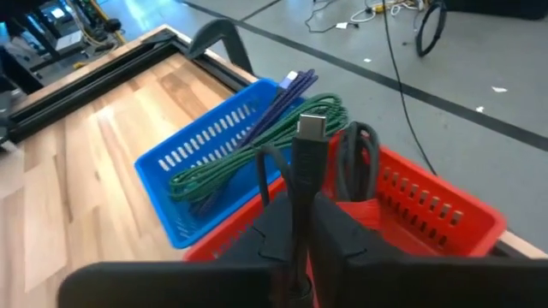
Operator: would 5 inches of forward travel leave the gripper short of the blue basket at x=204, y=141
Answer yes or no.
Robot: Yes
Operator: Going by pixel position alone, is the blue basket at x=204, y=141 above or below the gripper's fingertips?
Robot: Above
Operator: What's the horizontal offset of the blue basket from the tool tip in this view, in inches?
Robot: left: 3.1
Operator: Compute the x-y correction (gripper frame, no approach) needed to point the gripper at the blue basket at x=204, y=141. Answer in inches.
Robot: left: 3.1 / down: 1.1
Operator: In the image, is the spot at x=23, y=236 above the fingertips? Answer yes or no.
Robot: No
